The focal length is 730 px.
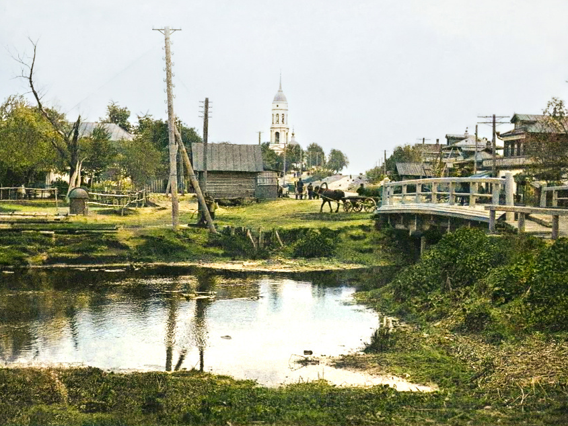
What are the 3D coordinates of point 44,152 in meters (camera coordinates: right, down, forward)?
(-15.32, -3.88, 46.98)

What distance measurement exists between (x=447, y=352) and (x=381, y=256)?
15967 millimetres

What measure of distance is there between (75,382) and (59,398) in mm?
821

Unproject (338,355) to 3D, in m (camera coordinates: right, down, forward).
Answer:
(1.08, 2.80, 14.41)

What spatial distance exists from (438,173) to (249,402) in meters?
55.3

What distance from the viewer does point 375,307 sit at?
1947cm

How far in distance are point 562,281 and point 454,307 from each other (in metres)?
3.38

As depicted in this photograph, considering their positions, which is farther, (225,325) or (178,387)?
(225,325)

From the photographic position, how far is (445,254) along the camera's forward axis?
18715 millimetres

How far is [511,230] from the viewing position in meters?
18.2

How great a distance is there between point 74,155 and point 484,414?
41.6m

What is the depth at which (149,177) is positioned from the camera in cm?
6166

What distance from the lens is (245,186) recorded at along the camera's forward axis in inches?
2053

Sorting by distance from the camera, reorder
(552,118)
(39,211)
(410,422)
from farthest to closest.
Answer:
(39,211), (552,118), (410,422)

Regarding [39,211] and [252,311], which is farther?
[39,211]

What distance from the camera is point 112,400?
10589mm

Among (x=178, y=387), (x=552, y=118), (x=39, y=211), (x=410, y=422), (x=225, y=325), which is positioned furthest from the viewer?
(x=39, y=211)

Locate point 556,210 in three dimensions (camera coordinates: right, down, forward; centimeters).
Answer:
(588, -6, 1570)

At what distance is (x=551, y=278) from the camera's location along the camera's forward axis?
13.7 meters

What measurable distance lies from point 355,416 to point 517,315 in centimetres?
544

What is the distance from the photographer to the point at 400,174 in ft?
248

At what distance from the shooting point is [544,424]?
8839 millimetres
